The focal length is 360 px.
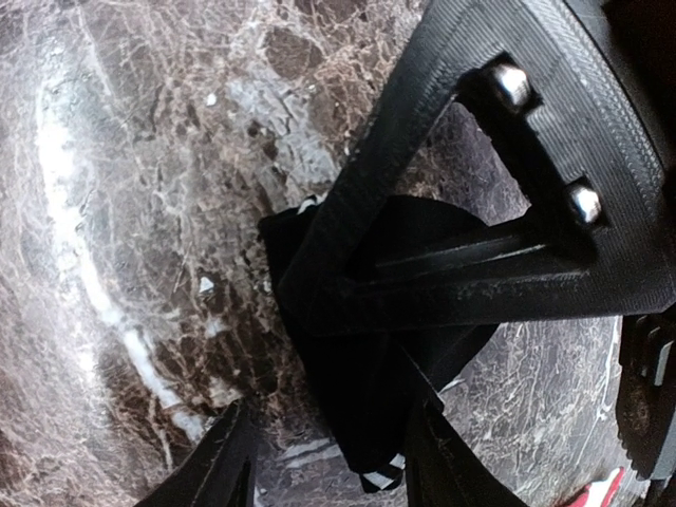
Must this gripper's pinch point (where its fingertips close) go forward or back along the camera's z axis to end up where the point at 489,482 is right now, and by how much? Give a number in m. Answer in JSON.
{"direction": "back", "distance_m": 0.038}

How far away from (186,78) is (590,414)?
29.1 cm

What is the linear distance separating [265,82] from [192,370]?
7.9cm

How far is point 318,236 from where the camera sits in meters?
0.070

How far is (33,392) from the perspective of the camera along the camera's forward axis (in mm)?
71

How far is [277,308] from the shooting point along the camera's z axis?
9.6 cm

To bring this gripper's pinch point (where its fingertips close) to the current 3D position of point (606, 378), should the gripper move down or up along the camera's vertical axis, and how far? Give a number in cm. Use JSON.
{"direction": "down", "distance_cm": 3.6}

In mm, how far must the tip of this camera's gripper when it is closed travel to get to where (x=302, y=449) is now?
16

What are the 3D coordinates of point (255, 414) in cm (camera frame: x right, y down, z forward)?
(-2.1, 4.6, 9.6)

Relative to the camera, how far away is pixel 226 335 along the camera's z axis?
0.300 ft

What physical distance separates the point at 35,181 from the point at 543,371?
0.212m

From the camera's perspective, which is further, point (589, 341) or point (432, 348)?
point (589, 341)

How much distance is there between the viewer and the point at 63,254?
73 millimetres

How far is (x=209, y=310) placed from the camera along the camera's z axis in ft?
0.292

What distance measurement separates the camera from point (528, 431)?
15.4 cm

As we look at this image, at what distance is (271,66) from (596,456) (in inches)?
13.75

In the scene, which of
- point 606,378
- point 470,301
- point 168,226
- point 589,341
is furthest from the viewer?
point 606,378

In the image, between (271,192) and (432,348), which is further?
(432,348)

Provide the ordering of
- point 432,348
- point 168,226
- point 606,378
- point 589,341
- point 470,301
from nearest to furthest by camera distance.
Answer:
1. point 470,301
2. point 168,226
3. point 432,348
4. point 589,341
5. point 606,378

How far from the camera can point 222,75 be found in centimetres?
8.4

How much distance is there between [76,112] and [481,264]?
100 mm

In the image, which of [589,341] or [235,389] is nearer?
[235,389]

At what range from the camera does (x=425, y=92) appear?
0.049 metres

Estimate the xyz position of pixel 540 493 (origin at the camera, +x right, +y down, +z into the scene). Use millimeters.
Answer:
(142, 160, 176)

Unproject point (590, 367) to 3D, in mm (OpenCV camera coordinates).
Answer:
(163, 70, 176)

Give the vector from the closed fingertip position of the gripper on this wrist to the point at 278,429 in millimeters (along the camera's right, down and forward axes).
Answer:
(-15, 1, 6)

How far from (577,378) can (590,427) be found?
0.234 feet
